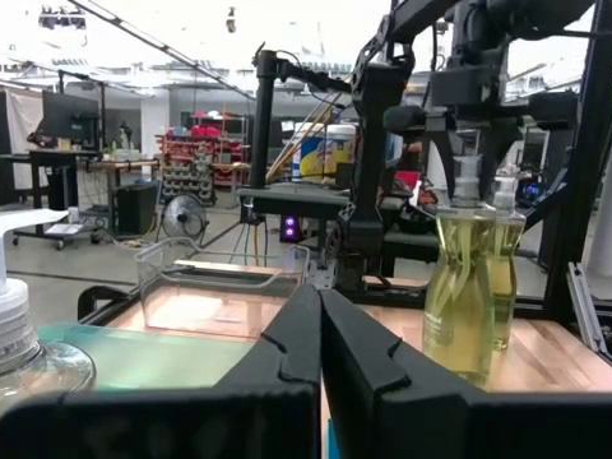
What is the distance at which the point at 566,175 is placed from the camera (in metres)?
0.676

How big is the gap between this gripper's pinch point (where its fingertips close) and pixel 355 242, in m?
0.616

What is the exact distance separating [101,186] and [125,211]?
0.459 m

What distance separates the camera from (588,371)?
1.806ft

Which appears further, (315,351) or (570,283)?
(570,283)

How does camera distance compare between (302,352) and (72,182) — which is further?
(72,182)

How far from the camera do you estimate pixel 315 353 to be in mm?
70

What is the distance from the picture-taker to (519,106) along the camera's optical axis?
1.437ft

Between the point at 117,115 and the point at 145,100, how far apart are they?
0.375 meters

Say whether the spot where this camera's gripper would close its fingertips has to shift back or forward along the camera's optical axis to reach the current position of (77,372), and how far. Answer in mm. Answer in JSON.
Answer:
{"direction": "forward", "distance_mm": 35}

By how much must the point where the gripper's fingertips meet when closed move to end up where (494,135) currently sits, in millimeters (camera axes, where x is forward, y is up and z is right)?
(333, 118, 192)

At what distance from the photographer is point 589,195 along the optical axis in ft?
2.202

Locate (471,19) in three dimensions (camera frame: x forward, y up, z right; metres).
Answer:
(0.421, 0.210, 0.165)

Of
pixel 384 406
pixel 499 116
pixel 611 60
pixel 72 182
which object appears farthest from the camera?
pixel 72 182

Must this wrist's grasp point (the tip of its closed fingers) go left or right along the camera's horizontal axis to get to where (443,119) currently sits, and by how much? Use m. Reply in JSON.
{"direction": "right", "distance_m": 0.145}

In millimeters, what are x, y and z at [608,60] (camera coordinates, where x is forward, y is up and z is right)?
(617, 244, 437)

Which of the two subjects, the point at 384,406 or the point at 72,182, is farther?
the point at 72,182

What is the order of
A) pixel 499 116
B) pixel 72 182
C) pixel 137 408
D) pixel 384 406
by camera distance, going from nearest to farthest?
pixel 137 408 < pixel 384 406 < pixel 499 116 < pixel 72 182

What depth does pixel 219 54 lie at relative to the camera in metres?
4.498

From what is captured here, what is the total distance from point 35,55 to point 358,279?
5.190 meters

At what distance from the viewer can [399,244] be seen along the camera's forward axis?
92.8cm

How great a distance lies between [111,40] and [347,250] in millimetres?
4775

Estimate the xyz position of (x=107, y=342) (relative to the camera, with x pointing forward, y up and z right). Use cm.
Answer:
(45.5, -12.8, -22.6)

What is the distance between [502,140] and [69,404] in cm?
48.0

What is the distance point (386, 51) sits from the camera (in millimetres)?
653

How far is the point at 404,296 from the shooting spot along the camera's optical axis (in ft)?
2.463

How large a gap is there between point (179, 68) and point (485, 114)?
185.85 inches
